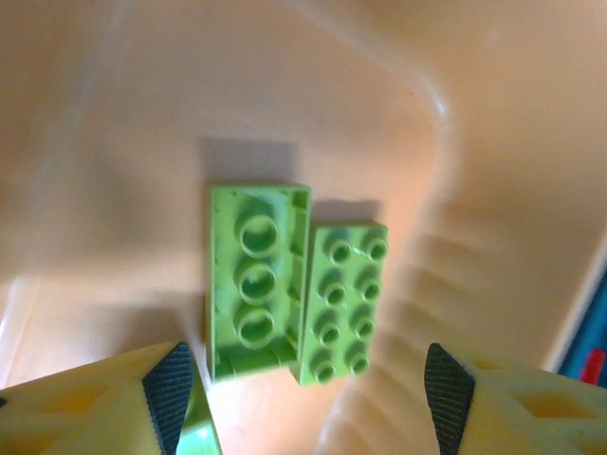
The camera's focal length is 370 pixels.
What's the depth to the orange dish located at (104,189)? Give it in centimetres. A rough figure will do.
Estimated at 11 cm.
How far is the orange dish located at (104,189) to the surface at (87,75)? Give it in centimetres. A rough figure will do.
My estimate is 3 cm.
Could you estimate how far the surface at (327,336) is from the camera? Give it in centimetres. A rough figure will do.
About 14 cm.
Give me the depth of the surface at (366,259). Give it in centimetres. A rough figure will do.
Approximately 14 cm.
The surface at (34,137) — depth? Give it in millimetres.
The surface at (34,137) sits about 92 mm away.
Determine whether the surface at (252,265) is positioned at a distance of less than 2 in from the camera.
no
